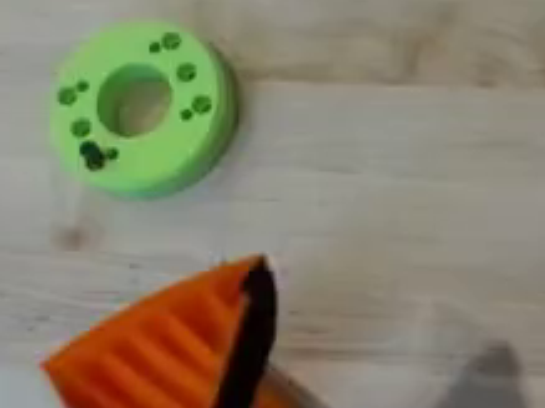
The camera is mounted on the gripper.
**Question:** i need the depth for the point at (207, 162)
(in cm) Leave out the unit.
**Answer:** 45.8

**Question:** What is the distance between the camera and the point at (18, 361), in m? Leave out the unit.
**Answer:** 0.466

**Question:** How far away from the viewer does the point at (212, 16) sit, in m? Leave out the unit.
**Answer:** 0.487

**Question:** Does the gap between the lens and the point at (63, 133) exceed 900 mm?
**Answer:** nope

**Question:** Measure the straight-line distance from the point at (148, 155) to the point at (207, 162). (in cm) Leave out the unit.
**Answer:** 2.7

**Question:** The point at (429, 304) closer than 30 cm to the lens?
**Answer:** nope

